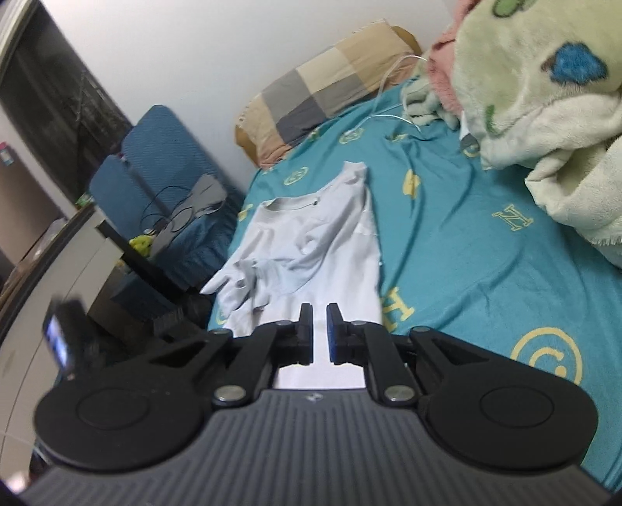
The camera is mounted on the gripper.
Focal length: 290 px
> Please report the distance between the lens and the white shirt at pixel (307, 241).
43.5 cm
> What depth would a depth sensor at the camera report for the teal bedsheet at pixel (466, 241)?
31.7 cm
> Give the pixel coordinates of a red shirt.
can't see any red shirt
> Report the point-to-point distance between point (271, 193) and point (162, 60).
94.6 cm
